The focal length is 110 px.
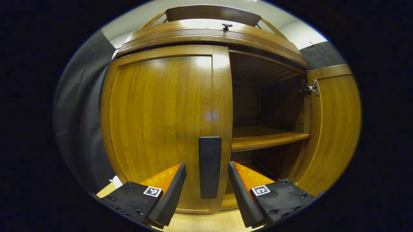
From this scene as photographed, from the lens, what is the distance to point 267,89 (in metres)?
0.397

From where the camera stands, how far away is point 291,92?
0.248 meters

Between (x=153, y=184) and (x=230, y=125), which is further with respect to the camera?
(x=230, y=125)

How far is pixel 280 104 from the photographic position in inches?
12.65

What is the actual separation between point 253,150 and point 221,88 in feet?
1.725

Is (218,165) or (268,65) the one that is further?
(268,65)

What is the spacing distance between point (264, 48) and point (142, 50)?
25.6cm

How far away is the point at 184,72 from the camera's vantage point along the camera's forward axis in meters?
0.150

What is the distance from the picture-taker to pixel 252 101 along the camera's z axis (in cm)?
46.8

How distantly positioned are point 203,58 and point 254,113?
41.8 cm

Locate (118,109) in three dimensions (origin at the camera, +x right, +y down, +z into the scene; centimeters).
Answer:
(-16.6, -1.8, 14.4)

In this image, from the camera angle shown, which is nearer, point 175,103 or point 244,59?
point 175,103

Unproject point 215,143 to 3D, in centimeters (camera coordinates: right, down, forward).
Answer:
(1.3, 4.1, 13.8)

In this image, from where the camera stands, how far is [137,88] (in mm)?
146

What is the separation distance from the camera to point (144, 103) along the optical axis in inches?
5.89

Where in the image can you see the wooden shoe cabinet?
(206, 32)

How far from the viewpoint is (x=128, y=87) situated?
0.471ft

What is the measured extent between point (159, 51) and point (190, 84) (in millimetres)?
100
